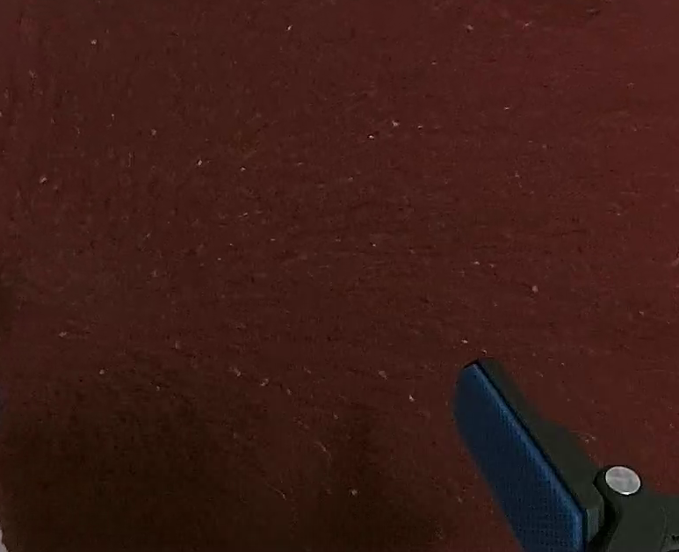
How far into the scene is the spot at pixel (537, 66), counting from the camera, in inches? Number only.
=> 8.0
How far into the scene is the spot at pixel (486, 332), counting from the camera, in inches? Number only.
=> 7.2
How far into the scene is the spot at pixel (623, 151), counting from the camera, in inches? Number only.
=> 7.9
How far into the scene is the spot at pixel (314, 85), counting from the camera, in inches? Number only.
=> 7.5
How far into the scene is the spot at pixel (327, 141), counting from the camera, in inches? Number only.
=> 7.4
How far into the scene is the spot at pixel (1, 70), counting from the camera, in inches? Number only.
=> 6.9
